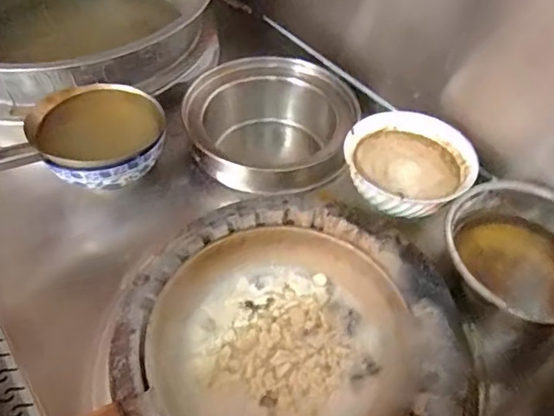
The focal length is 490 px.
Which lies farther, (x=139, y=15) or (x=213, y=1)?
(x=139, y=15)

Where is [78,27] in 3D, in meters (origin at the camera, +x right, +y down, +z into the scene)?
(-0.504, -0.461, 1.258)

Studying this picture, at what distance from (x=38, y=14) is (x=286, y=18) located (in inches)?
24.29

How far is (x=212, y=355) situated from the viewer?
0.61m

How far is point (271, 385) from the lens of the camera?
0.59m

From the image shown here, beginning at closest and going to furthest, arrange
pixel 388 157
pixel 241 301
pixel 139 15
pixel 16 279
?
pixel 241 301, pixel 388 157, pixel 16 279, pixel 139 15

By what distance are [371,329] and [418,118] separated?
36.4 centimetres

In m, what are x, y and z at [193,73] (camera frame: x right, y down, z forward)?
(-0.169, -0.272, 0.998)

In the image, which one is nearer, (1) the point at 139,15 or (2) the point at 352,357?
(2) the point at 352,357

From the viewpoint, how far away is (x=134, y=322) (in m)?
0.58

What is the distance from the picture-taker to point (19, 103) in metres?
0.82

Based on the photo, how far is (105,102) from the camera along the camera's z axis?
0.81m

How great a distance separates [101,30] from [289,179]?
0.83 metres

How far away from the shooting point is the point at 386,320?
64.2cm

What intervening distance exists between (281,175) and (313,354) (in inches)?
11.52

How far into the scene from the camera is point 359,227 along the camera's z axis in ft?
2.14

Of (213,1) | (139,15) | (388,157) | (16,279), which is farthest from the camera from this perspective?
(139,15)

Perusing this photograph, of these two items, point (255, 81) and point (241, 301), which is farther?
point (255, 81)

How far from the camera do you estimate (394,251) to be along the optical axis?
0.63m

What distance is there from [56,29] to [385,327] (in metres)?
1.12

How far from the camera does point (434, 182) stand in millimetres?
750

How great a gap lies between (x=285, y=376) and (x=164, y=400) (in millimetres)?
144

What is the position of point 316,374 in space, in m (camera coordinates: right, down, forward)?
(0.049, 0.203, 0.605)
